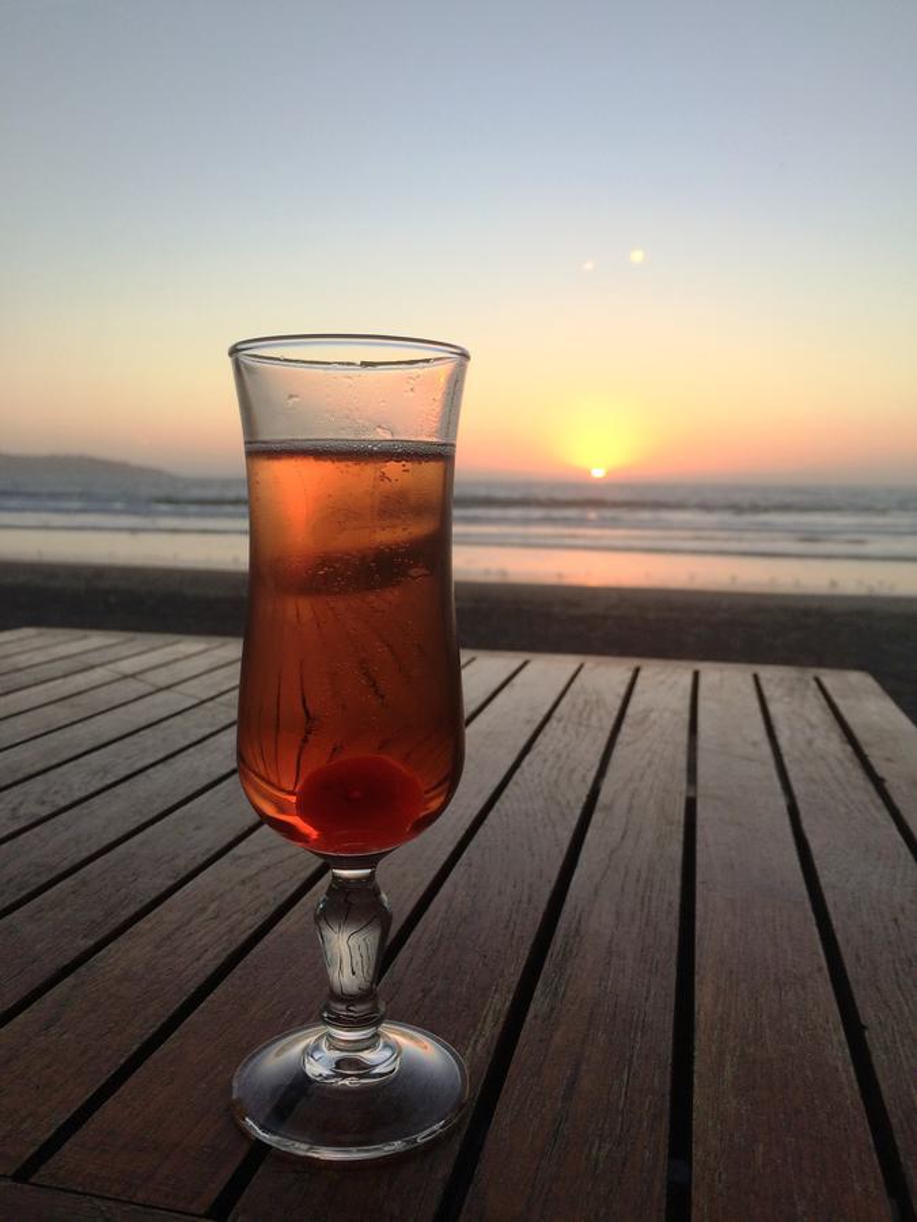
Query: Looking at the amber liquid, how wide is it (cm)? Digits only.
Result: 5.4
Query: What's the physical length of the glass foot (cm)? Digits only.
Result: 6.3
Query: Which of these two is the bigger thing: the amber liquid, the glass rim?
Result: amber liquid
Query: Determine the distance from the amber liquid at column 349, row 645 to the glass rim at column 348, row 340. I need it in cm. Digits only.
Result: 7.8
